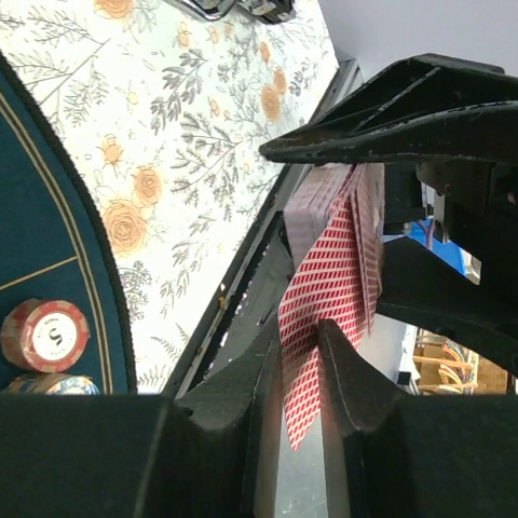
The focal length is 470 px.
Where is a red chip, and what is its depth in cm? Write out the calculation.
Location: (45, 326)
Edges: (44, 300), (44, 371)
Size in pixels = 371 - 300 = 71 px
Real size ≈ 3.9 cm
Depth = focal length · real size / size in pixels = 470 · 3.9 / 71 = 25.8 cm
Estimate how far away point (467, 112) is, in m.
0.15
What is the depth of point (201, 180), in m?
0.41
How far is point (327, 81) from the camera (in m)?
0.66
